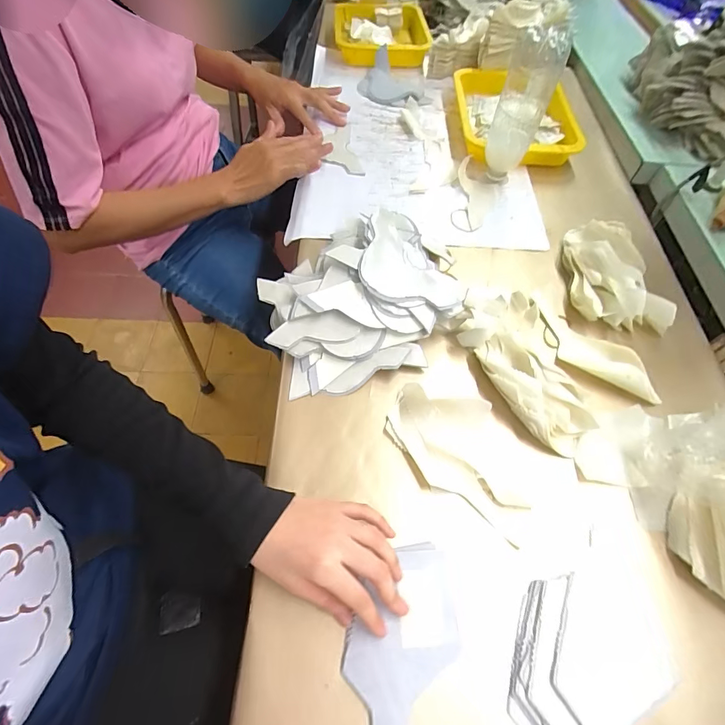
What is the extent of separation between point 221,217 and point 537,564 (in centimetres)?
68.1

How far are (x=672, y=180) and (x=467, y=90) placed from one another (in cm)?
38.3

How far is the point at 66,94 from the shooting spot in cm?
47.9

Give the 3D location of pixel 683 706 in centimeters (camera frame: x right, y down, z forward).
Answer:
(25.2, 27.0, 31.6)

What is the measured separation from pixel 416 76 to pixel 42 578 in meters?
0.898

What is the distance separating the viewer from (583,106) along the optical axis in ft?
2.495

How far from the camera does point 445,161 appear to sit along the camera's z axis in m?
0.645

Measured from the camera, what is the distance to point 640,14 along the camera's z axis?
3.032ft

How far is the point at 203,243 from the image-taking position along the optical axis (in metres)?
0.708

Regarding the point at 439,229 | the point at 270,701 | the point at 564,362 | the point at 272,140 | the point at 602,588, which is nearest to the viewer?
the point at 270,701

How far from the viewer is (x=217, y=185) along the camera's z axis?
0.597 meters

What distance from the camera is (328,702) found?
0.310 m

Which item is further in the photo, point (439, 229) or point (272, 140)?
point (272, 140)

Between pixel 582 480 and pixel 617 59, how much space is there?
1.176 metres

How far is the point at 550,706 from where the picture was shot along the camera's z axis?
30.3 cm

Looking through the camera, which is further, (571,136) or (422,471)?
(571,136)

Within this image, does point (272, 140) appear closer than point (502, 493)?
No

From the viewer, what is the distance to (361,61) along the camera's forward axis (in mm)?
749

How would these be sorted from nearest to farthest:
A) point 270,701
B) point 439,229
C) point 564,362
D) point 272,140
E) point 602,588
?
point 270,701 → point 602,588 → point 564,362 → point 439,229 → point 272,140

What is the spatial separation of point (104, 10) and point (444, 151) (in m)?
0.486

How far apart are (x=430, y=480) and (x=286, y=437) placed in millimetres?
155

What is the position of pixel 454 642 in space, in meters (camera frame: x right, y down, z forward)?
(0.075, 0.229, 0.328)

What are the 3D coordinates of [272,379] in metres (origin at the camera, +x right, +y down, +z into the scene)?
(-0.280, 0.053, 1.252)
